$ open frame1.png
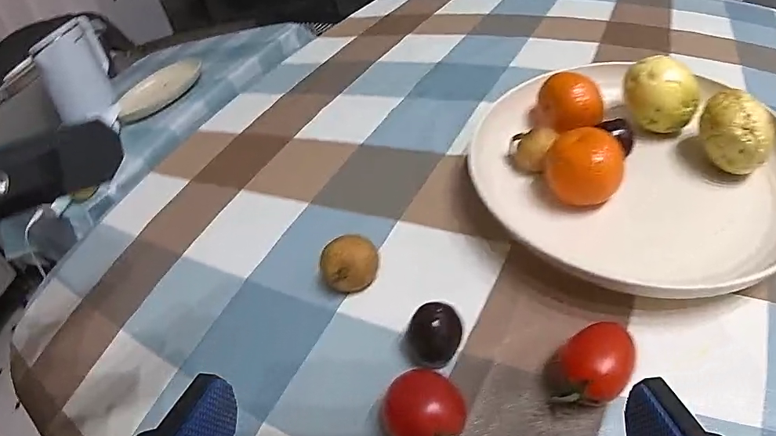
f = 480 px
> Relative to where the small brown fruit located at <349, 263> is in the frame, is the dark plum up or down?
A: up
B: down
B
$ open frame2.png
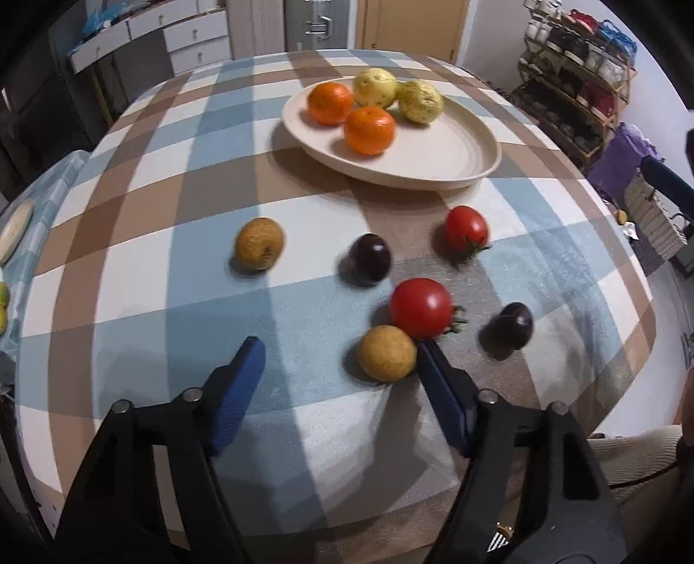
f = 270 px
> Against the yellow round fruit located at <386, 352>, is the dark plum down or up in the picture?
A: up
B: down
A
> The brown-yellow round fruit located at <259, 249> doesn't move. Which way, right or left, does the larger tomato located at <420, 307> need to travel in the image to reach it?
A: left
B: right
A
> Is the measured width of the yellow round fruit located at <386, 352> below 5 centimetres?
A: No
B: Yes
B
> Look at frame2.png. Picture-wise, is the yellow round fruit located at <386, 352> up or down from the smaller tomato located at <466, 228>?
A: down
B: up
A
